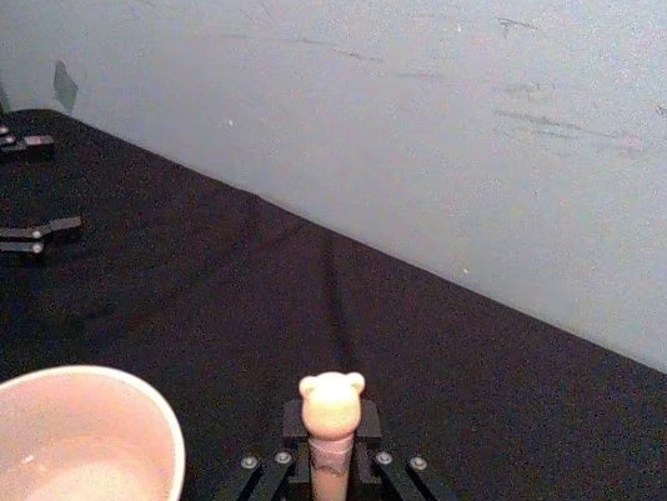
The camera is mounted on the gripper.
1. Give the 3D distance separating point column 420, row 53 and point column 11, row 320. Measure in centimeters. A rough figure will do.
About 39 cm apart.
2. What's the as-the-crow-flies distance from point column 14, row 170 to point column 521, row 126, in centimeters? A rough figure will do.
I get 57 cm.
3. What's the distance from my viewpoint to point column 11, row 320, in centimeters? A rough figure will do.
Approximately 38 cm.
